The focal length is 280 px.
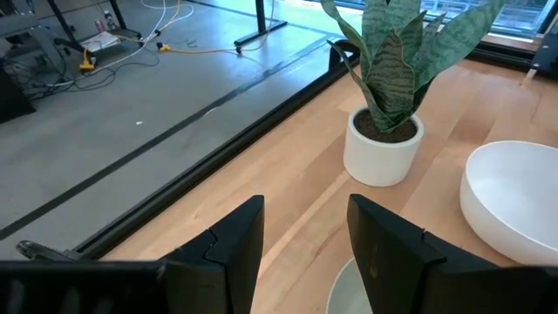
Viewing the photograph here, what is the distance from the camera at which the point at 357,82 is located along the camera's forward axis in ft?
1.05

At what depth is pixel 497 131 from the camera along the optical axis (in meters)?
0.45

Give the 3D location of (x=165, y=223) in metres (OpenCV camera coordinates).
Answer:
(-0.146, 0.080, 0.352)

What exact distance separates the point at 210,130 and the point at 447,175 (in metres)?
1.77

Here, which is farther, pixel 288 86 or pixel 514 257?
pixel 288 86

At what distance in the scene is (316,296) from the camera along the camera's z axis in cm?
28.2

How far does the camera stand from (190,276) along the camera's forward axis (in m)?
0.04

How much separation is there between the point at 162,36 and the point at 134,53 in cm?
45.6

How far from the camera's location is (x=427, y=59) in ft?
0.95

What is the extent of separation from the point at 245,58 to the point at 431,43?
8.816 feet

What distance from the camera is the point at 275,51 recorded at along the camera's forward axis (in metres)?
2.84

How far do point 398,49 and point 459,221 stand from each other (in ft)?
0.76

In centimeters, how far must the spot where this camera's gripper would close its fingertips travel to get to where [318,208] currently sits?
25.6

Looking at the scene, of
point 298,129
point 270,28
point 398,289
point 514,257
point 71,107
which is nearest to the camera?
point 398,289

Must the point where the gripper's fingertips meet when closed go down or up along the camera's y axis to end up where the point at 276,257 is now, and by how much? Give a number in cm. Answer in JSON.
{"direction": "down", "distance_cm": 9.0}

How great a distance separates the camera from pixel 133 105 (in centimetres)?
227.0

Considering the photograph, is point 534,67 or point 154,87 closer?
point 534,67

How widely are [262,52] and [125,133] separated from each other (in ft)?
5.01

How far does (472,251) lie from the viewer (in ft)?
1.01

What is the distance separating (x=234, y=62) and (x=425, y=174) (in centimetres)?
260.7

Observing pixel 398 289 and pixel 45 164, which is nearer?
pixel 398 289

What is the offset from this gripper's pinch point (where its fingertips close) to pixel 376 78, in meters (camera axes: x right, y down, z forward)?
(0.083, -0.100, 0.168)

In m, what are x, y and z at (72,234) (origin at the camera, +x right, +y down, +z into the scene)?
(-1.072, 0.381, 1.433)

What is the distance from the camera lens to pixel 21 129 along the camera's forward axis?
212.9 cm

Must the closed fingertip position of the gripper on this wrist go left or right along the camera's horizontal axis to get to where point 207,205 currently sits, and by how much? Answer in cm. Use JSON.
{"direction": "left", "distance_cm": 10.8}

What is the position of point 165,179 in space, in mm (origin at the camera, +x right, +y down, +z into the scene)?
(-687, 115, 1663)

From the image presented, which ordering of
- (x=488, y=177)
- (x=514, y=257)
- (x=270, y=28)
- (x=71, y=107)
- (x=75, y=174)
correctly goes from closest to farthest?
1. (x=514, y=257)
2. (x=488, y=177)
3. (x=75, y=174)
4. (x=71, y=107)
5. (x=270, y=28)
